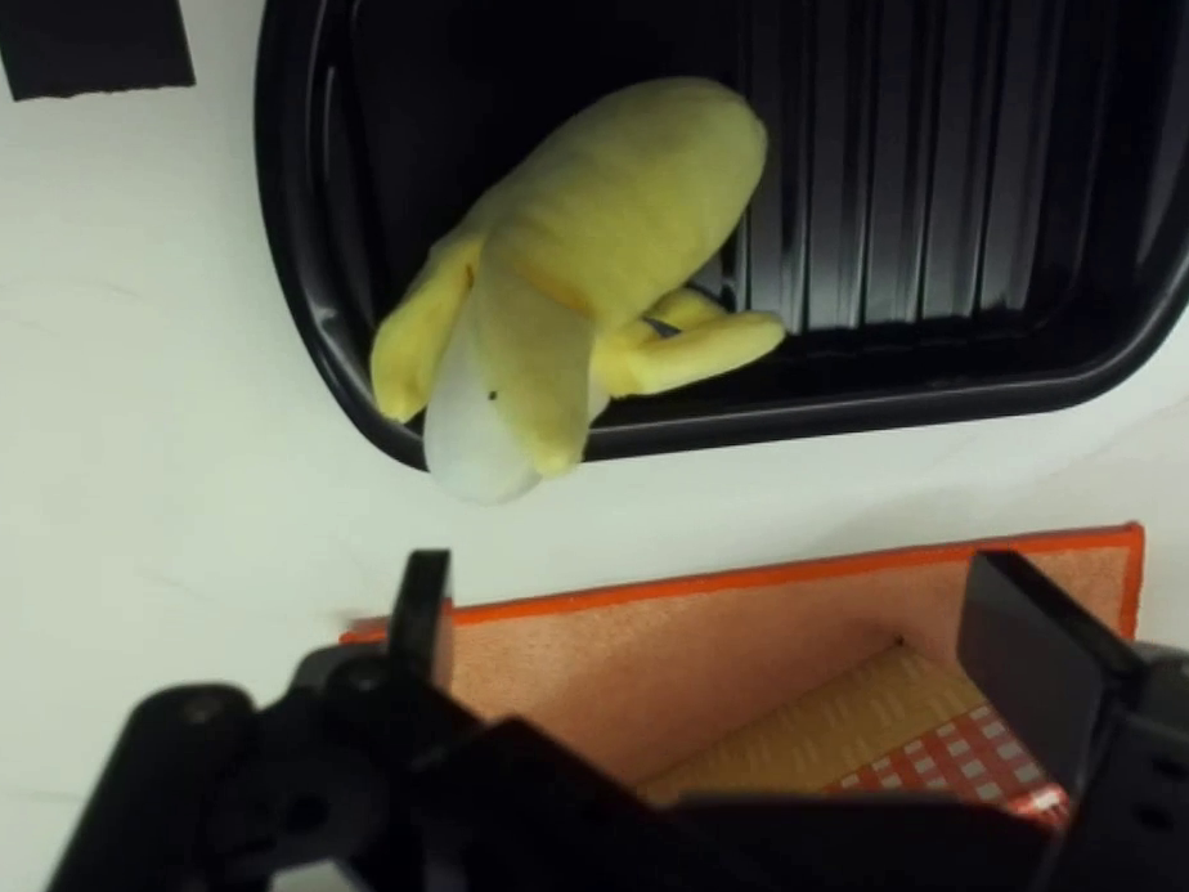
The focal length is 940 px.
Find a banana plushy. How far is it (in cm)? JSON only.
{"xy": [636, 193], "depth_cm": 22.2}
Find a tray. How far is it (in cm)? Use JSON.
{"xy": [927, 415], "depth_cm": 27.8}
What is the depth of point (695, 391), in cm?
27.8
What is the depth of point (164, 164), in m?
0.267
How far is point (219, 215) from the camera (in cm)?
27.3
